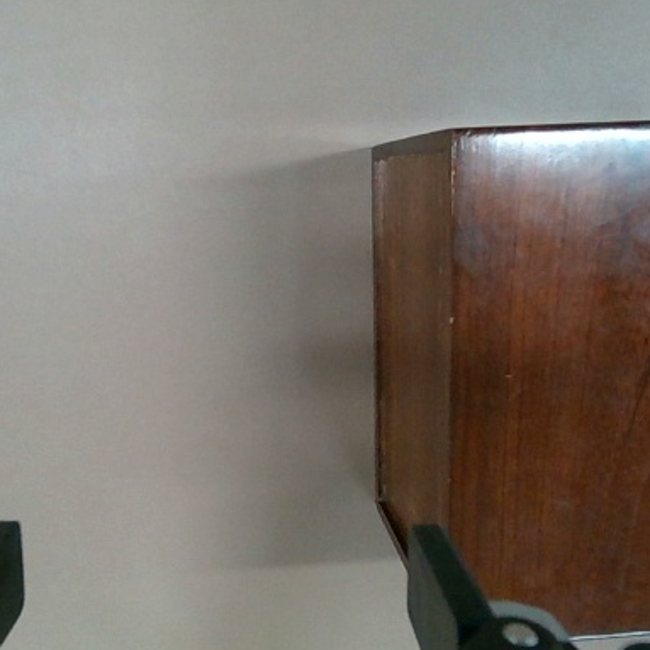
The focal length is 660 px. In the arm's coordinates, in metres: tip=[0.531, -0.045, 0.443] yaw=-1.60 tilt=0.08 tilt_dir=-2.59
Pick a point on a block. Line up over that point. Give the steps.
Block: pixel (584, 282)
Going straight down, the gripper lands at: (224, 305)
Error right in the image ≈ 0.222 m
Error up in the image ≈ 0.038 m
Image right, in the arm's axes = (cos(yaw), sin(yaw)) = (cos(-1.60), sin(-1.60)) = (-0.029, -1.000)
Image up, in the arm's axes = (-sin(yaw), cos(yaw)) = (1.000, -0.029)
Move = error right × image right + error up × image up = 0.222 × (-0.029, -1.000) + 0.038 × (1.000, -0.029) = (0.032, -0.223) m
Target = tip + move = (0.531, -0.045) + (0.032, -0.223) = (0.563, -0.268) m
Length of the move = √(0.032² + (-0.223)²) = 0.225 m
Lined up before moving (within 0.02 m)? 0.225 ≥ 0.02, so no
